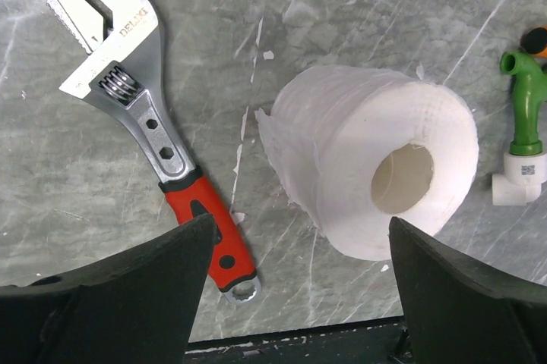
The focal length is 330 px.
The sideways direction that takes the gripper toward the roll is right.
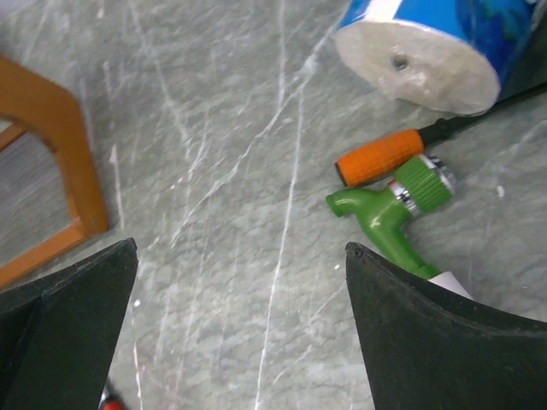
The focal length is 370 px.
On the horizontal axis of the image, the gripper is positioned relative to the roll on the left.
